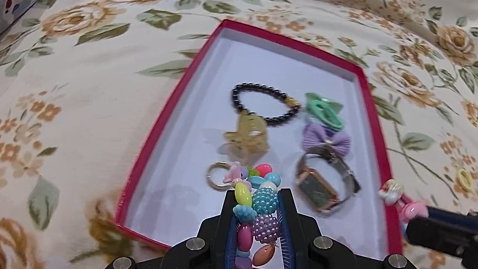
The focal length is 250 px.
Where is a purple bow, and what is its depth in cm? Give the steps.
Pixel: (317, 134)
Edges: (302, 135), (350, 144)
Apparent size = sqrt((350 - 302)^2 + (144 - 135)^2) = 49 px
Physical size ≈ 5.0 cm
Distance = focal length * physical size / apparent size = 250 * 5.0 / 49 = 25.5 cm
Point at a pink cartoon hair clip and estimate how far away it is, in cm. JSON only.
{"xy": [407, 207], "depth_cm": 12.9}
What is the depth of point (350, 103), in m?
0.307
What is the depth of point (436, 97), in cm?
39.7
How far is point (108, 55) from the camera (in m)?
0.272
